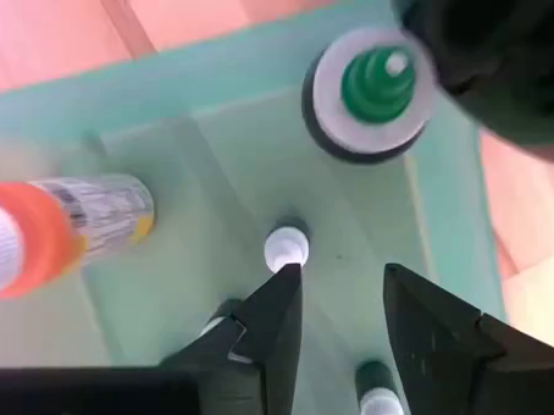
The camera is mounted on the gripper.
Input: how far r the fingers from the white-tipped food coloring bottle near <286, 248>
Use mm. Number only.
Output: 35
